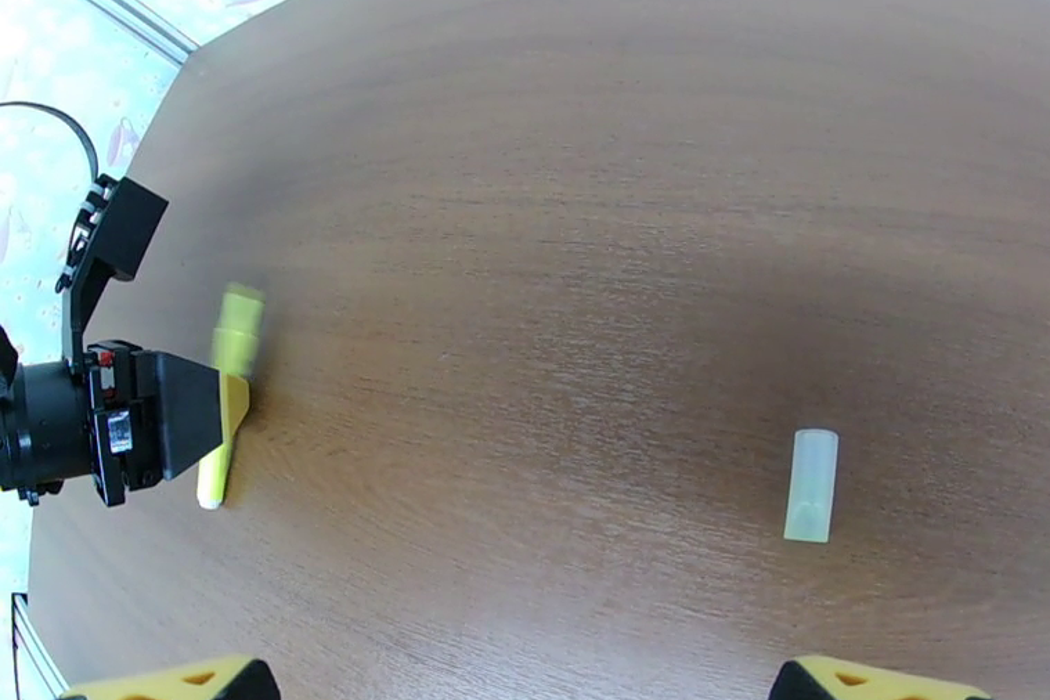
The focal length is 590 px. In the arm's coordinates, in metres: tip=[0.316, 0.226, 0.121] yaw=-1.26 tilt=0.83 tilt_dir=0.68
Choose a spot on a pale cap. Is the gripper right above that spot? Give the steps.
Pale cap: pixel (812, 484)
Going straight down, the gripper lands at: (667, 619)
Offset right in the picture ≈ 0.052 m
Offset up in the picture ≈ 0.042 m
Picture right, in the arm's axes = (cos(yaw), sin(yaw)) = (cos(-1.26), sin(-1.26)) = (0.306, -0.952)
Picture up, in the arm's axes = (-sin(yaw), cos(yaw)) = (0.952, 0.306)
Move = offset right × picture right + offset up × picture up = 0.052 × (0.306, -0.952) + 0.042 × (0.952, 0.306) = (0.056, -0.037) m
Goal = tip + move = (0.316, 0.226) + (0.056, -0.037) = (0.372, 0.189) m
Length of the move = √(0.056² + (-0.037)²) = 0.067 m
Lined up (within 0.02 m)? 0.067 ≥ 0.02, so no
